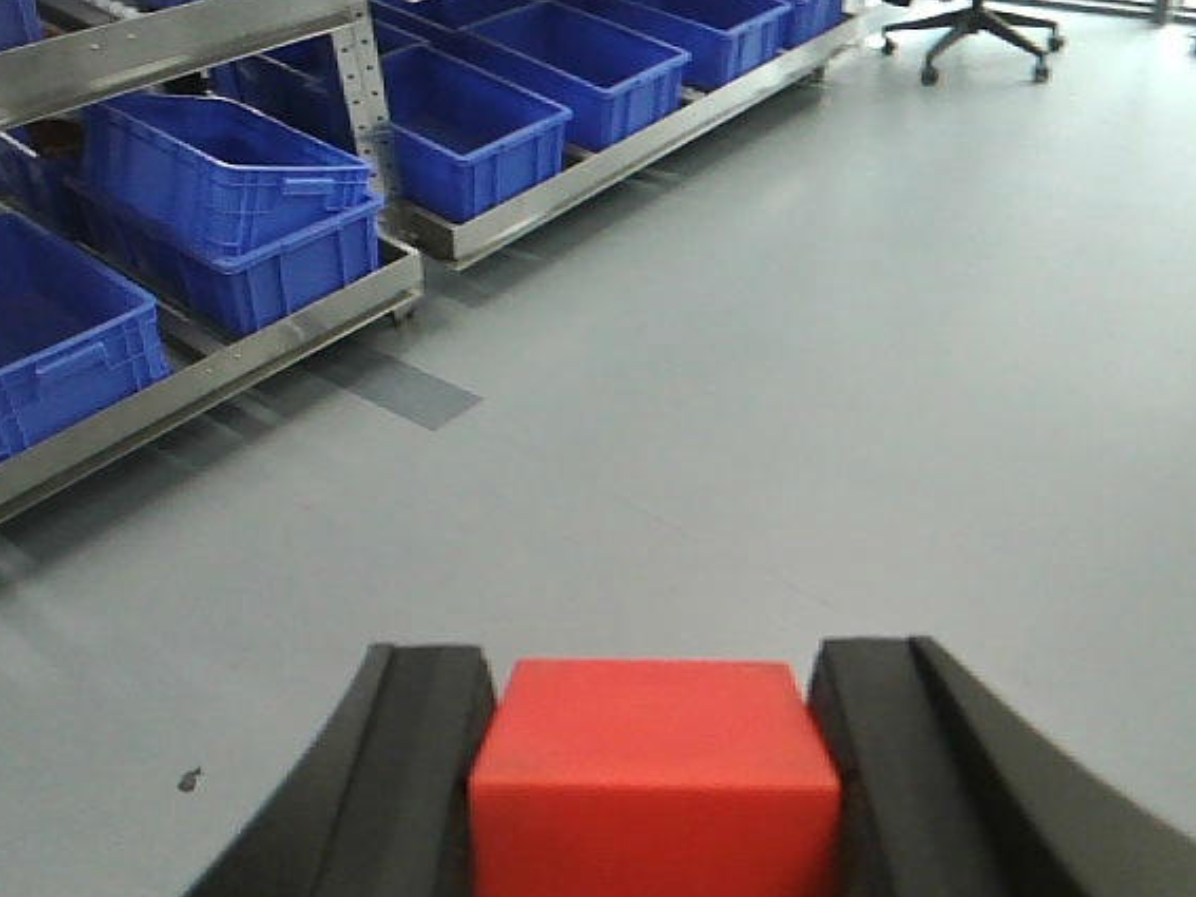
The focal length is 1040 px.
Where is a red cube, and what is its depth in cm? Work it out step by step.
Pixel: (654, 800)
Opposite edges: (471, 813), (838, 813)
Span in pixels = 838 - 471 = 367 px
True span ~ 3.3 cm
Distance = focal length * true span / span in pixels = 1040 * 3.3 / 367 = 9.4 cm
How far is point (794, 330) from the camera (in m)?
2.180
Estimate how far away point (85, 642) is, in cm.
153.0
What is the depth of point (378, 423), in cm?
197.2
